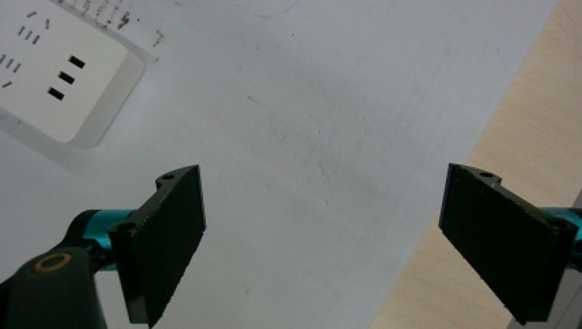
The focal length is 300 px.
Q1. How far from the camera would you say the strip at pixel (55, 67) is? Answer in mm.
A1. 217 millimetres.

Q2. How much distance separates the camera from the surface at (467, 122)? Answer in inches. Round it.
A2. The depth is 10 inches.

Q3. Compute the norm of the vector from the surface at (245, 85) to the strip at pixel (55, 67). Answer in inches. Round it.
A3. Estimated: 5 inches.

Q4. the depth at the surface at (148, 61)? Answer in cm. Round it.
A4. I'd estimate 25 centimetres.

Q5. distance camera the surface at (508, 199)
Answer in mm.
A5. I'd say 73 millimetres.

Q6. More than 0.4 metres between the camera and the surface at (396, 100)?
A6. No

